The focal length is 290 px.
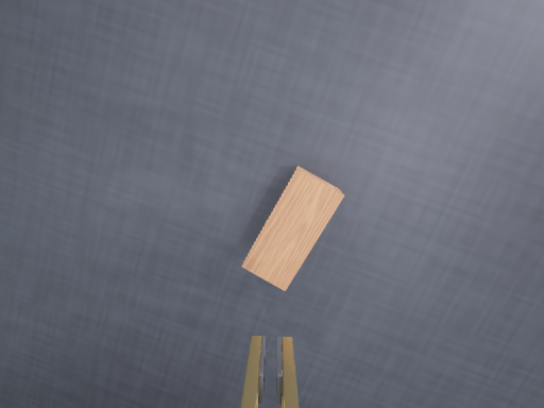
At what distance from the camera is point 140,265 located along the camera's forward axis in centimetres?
24.7

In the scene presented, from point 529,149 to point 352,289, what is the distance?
0.513 ft

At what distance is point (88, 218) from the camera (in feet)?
0.80

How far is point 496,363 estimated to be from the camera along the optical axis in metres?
0.23

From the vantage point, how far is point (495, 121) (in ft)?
0.65

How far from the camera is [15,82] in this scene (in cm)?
22.9

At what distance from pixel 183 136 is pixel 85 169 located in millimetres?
87

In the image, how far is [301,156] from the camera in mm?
217

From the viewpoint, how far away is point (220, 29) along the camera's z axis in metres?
0.21

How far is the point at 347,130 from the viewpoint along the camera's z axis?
210mm

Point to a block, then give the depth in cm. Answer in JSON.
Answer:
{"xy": [292, 228], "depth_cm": 19.6}

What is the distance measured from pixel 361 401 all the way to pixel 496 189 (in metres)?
0.20

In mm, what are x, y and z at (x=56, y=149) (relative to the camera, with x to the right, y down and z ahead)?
(-172, -44, 236)

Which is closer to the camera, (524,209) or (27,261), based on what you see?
(524,209)

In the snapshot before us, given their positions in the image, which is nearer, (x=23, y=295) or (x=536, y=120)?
(x=536, y=120)

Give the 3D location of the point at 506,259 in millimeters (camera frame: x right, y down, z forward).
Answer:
(171, 41, 216)

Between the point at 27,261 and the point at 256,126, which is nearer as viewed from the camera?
the point at 256,126

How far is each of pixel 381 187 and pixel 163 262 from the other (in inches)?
7.23
